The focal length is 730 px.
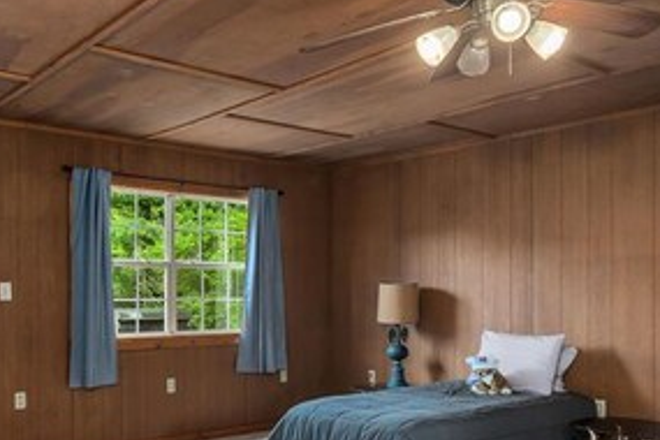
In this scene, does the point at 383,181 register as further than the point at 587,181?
Yes

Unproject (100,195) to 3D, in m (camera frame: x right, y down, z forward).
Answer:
(-1.70, -0.18, 5.26)

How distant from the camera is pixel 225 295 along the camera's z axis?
6.21 meters

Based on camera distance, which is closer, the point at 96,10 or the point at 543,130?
the point at 96,10

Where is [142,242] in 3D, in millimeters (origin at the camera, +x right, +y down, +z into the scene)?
(-1503, 177, 5693)

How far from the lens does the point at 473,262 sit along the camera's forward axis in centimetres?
584

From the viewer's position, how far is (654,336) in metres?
4.86

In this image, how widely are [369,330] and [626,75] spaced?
313 cm

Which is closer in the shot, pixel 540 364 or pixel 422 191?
pixel 540 364

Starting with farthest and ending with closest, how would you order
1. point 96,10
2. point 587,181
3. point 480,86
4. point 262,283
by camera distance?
point 262,283 → point 587,181 → point 480,86 → point 96,10

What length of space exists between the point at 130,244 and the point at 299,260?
169 centimetres

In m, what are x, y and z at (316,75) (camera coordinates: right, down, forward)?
(-0.09, -0.77, 4.04)

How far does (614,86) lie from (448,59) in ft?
6.14

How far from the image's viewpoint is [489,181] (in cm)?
578

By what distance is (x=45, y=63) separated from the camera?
3.68 meters

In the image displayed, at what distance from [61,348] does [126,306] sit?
2.18 feet

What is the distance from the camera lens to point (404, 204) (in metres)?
6.37

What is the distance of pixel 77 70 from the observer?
3.78 meters

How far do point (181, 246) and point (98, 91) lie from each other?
1997 millimetres

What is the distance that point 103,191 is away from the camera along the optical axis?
5.28 meters

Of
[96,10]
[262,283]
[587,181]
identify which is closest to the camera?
[96,10]

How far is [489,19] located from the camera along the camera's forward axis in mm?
2642

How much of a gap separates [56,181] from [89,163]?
0.30 m
